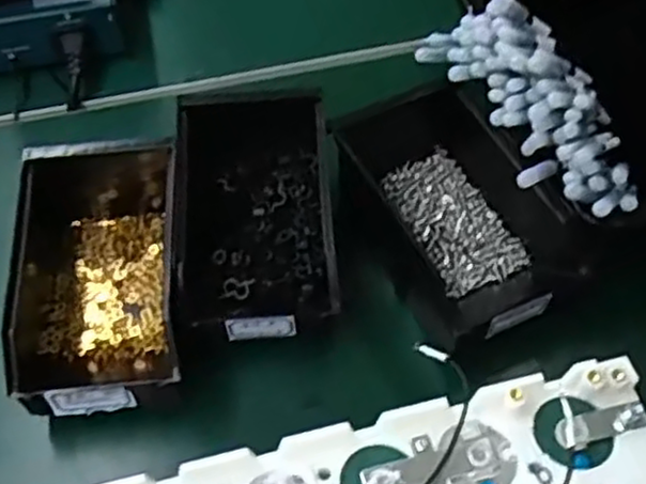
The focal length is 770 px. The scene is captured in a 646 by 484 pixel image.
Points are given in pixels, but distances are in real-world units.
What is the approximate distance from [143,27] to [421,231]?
0.33 meters

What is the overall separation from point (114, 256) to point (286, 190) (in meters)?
0.13

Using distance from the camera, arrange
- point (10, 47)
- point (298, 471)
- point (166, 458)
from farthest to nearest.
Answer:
point (10, 47)
point (166, 458)
point (298, 471)

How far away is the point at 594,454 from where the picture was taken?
31.9 cm

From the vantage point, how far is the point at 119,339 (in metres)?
0.51

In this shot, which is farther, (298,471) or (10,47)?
(10,47)

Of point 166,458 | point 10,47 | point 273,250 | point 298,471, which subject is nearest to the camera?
point 298,471

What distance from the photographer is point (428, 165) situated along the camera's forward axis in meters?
0.58

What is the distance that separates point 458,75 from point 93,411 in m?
0.32

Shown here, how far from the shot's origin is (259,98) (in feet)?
1.82

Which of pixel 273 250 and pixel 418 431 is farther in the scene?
pixel 273 250

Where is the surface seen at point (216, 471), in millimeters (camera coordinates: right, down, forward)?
(-43, 93, 308)

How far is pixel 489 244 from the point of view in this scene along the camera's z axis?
1.787ft

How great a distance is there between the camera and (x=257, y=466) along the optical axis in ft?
1.03

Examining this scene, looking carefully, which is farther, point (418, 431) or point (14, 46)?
point (14, 46)

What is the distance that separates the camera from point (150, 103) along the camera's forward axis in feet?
2.09

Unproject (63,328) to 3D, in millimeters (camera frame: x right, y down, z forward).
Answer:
(-176, 59, 517)

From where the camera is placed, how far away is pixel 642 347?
500 millimetres

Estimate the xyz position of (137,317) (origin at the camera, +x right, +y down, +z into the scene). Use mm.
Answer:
(-127, 52, 521)

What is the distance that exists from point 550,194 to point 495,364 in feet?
0.37

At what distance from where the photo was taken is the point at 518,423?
1.063 ft

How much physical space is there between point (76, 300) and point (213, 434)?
5.59 inches

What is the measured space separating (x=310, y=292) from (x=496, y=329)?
12.0 cm
